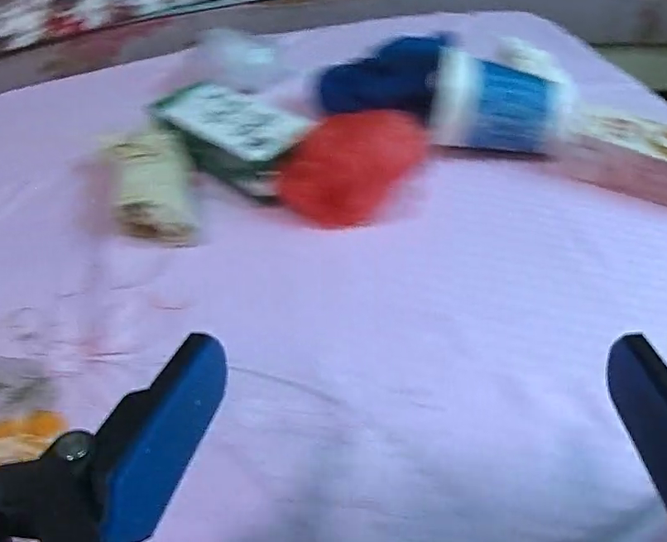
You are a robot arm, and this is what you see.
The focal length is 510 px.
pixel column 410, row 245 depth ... 28.5 cm
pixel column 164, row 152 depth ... 30.6 cm
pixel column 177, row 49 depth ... 55.6 cm
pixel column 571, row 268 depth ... 25.8 cm
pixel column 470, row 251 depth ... 27.5 cm
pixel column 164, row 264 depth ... 28.7 cm
